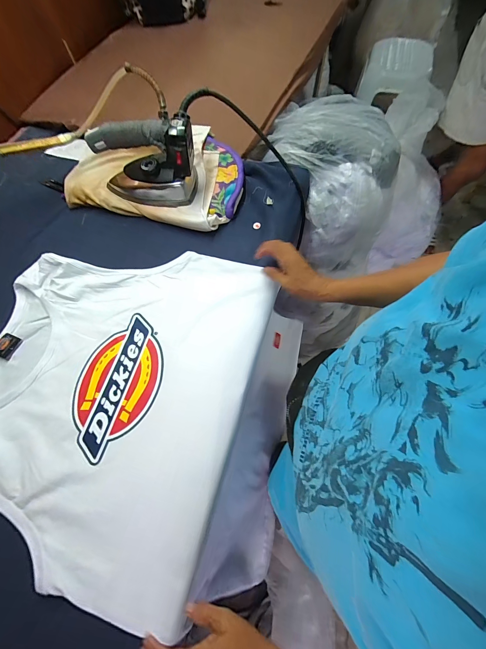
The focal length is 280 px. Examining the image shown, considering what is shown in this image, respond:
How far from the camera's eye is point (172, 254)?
1.932 ft

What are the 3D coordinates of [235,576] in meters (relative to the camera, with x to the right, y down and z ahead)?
(-0.014, 0.456, 0.498)

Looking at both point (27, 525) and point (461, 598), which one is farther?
point (27, 525)

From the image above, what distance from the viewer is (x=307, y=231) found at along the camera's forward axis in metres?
0.700

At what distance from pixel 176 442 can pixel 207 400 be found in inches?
3.11

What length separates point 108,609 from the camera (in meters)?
0.332

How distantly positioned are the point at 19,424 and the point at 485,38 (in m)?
1.554

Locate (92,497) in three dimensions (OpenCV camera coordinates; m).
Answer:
(-0.213, 0.244, 0.388)

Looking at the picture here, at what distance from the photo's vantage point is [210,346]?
484 mm

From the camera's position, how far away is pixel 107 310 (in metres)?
0.512

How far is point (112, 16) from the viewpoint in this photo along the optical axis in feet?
3.182

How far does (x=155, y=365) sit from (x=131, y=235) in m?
0.315

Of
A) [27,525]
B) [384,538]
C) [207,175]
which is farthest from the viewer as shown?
[207,175]

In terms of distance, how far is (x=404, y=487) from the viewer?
0.542 ft

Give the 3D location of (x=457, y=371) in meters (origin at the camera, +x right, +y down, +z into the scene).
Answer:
(0.142, 0.031, 0.182)

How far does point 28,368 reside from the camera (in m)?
0.474

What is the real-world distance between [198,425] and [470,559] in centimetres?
37.3

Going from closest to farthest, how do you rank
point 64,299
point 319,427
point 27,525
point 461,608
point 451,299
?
point 461,608 < point 451,299 < point 319,427 < point 27,525 < point 64,299

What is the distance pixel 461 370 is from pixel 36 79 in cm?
129.8

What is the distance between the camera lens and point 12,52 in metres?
0.788

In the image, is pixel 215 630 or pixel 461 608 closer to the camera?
pixel 461 608

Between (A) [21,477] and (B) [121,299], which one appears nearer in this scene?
(A) [21,477]

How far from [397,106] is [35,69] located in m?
1.189
